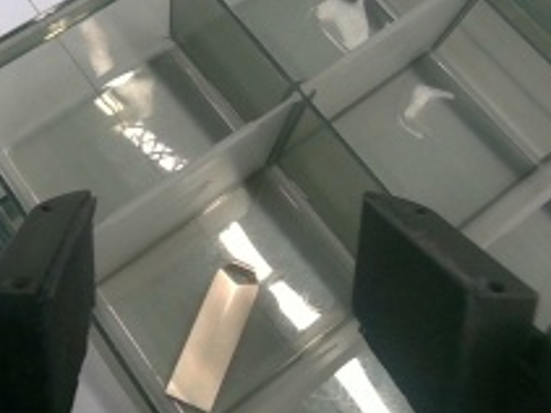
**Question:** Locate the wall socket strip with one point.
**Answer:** Wall socket strip not visible.

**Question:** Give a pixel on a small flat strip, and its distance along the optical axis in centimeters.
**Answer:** (215, 335), 14.2cm

